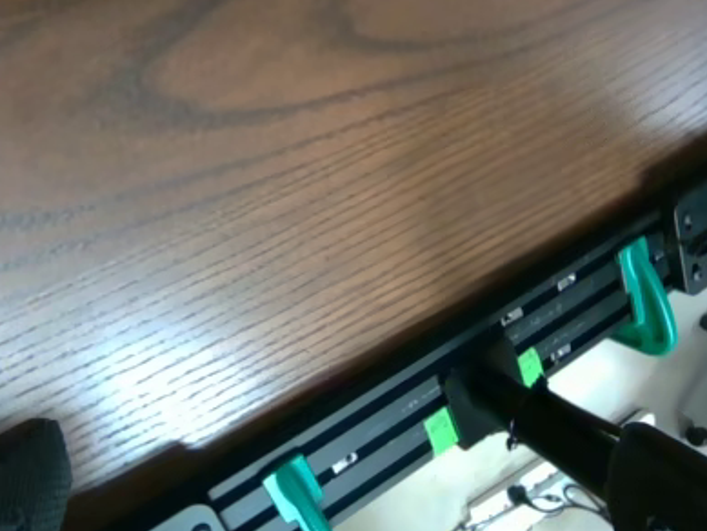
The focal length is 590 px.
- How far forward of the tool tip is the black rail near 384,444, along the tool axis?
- 156 mm
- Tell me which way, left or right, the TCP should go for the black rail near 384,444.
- Right
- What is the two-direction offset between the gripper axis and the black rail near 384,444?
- Right: 27 mm and down: 154 mm
